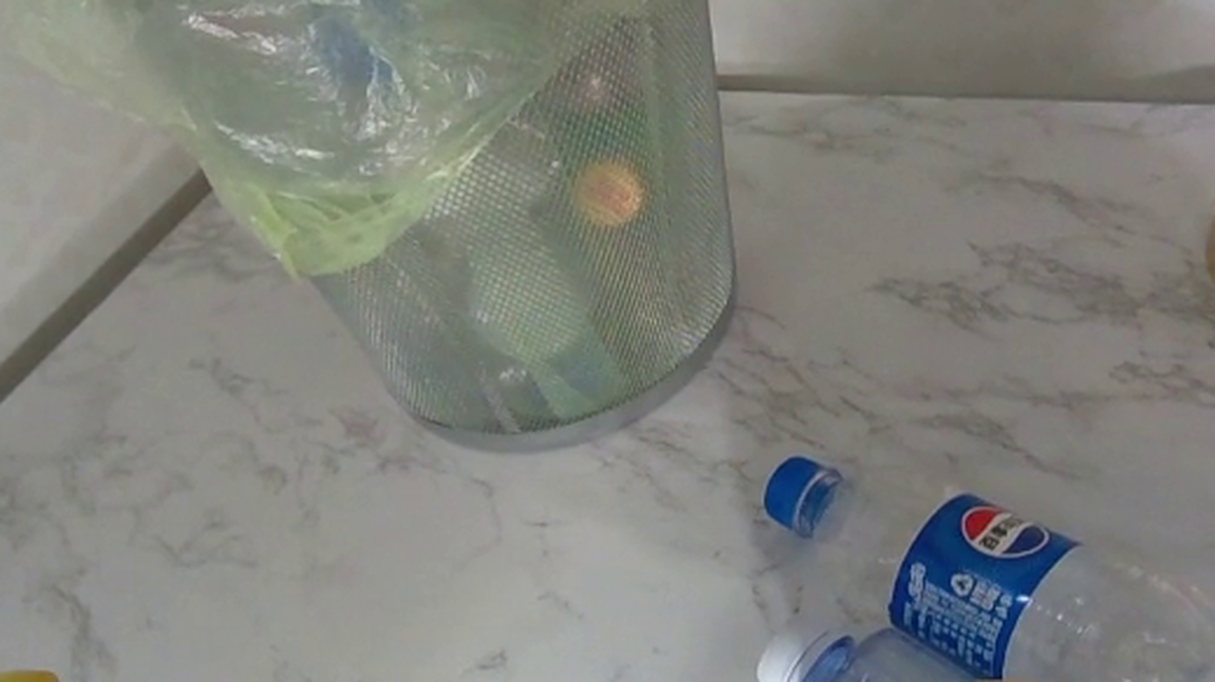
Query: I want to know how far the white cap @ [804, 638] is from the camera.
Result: 12.7 inches
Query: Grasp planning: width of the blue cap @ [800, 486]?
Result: 1.0 inches
